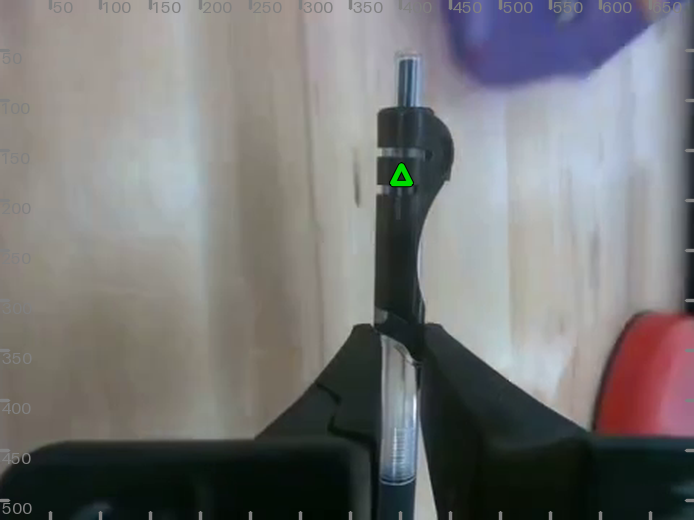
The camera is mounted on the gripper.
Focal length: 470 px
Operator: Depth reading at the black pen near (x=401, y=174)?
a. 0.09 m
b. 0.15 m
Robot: a
